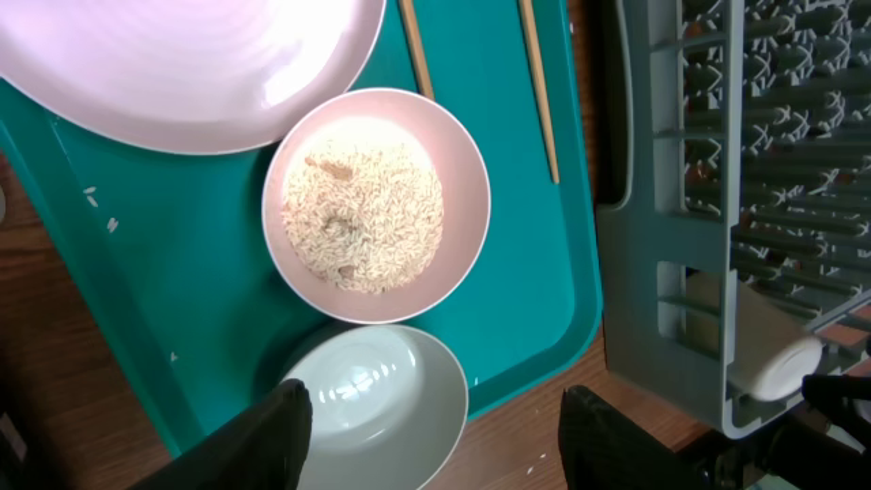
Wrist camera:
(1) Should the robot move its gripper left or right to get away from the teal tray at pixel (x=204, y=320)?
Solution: right
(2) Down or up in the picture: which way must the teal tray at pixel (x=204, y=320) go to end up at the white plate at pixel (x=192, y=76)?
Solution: up
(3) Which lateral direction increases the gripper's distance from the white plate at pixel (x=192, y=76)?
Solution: right
